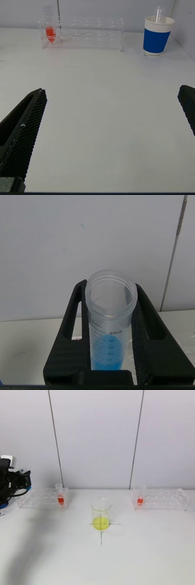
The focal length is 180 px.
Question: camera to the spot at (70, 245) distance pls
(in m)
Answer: 0.256 metres.

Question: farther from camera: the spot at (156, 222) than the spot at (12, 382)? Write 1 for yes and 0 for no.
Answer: 0

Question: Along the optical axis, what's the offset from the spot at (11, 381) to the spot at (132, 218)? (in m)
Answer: -0.045 metres.

